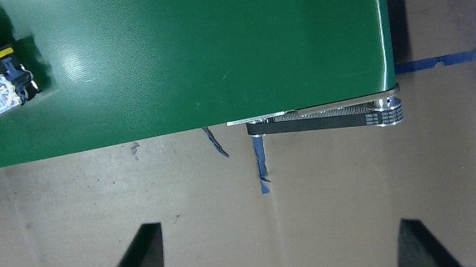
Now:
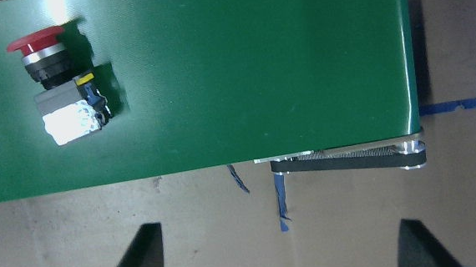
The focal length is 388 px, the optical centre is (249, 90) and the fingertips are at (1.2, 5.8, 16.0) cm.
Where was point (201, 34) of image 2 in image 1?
out of view
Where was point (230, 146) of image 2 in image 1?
[200, 108]
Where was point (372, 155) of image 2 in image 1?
[347, 114]
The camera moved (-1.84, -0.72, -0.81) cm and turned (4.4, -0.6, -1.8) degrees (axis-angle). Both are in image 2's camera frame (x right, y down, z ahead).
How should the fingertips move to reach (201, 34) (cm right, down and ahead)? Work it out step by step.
Same point in image 1: out of view, so can't triangulate
Estimated depth: about 28.4 cm
Right of the camera = (x - centre x) * depth / focal length = (201 - 249) * 28.4 / 388 = -3.5 cm
Down from the camera = (y - centre y) * depth / focal length = (34 - 90) * 28.4 / 388 = -4.1 cm
Offset = (right, down, depth) - fingertips = (-3.5, -4.1, 28.4) - (1.2, 5.8, 16.0) = (-4.7, -9.9, 12.4) cm
If I closed now, would that point be between the fingertips? no
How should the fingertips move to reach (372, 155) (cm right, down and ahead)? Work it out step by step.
Same point in image 1: (347, 114)
Lens distortion: small
Corrected for the turn = (347, 114) rotated by (-4.4, 0.6, 1.8) degrees = (351, 147)
Parallax in x = 351 - 372 = -21 px
Pixels from centre = 351 - 249 = 102 px
Depth = (focal length * move right - pixels from centre * move ahead) / parallax = (388 * (-1.84) - 102 * (-0.81)) / (-21) = (-713.92 - (-82.62)) / (-21) = -631.3 / (-21) = 30.1 cm
Right of the camera = (x - centre x) * depth / focal length = (372 - 249) * 30.1 / 388 = 9.5 cm
Down from the camera = (y - centre y) * depth / focal length = (155 - 90) * 30.1 / 388 = 5.0 cm
Offset = (right, down, depth) - fingertips = (9.5, 5.0, 30.1) - (1.2, 5.8, 16.0) = (8.3, -0.8, 14.1) cm
If I closed now, would that point be between the fingertips? no
